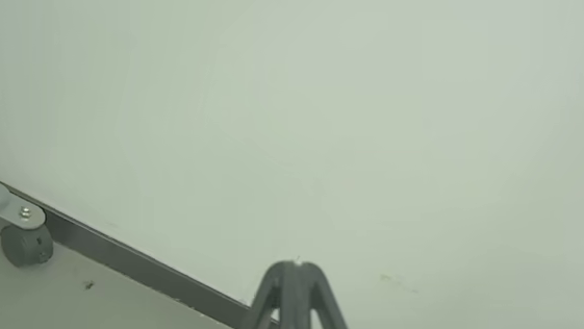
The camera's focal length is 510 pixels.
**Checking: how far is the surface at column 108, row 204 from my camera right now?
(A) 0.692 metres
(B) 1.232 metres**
A

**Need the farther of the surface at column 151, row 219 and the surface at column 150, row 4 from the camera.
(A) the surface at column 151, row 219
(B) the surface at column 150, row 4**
A

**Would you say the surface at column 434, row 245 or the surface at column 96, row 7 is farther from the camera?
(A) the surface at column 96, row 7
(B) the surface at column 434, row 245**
B

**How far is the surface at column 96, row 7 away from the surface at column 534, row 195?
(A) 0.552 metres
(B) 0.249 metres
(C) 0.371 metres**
A

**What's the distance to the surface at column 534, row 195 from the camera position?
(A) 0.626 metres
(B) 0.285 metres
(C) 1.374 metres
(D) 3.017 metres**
A

